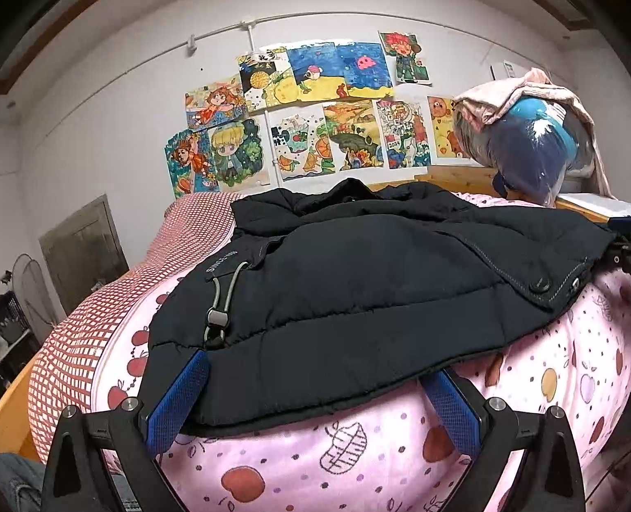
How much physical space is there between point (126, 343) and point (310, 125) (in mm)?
1197

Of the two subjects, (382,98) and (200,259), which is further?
(382,98)

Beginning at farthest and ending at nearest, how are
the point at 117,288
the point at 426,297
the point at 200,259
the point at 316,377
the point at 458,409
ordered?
1. the point at 200,259
2. the point at 117,288
3. the point at 426,297
4. the point at 316,377
5. the point at 458,409

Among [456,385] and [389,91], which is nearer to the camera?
[456,385]

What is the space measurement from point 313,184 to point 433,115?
2.563ft

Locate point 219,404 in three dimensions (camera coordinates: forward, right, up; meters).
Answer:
(0.085, -0.040, -0.060)

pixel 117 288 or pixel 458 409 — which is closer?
pixel 458 409

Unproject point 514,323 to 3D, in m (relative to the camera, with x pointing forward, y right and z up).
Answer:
(0.093, 0.099, -0.031)

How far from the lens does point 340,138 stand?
113.5 centimetres

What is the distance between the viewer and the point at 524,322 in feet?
0.301

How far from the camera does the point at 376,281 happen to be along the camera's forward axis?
117 millimetres

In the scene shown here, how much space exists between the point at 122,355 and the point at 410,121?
1418 millimetres

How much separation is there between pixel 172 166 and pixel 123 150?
0.364 m

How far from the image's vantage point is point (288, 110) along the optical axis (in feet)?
3.504

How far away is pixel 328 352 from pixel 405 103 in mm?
1390

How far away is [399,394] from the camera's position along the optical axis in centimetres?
9.5

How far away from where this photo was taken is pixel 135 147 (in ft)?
3.319

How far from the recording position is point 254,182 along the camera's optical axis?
1165 mm

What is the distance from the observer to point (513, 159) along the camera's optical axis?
499 millimetres

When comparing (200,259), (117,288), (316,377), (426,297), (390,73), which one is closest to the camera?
(316,377)

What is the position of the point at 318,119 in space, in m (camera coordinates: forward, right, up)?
(1.095, 0.015, 0.665)

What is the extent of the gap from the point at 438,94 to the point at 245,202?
49.89 inches

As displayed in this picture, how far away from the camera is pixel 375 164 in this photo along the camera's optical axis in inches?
46.86
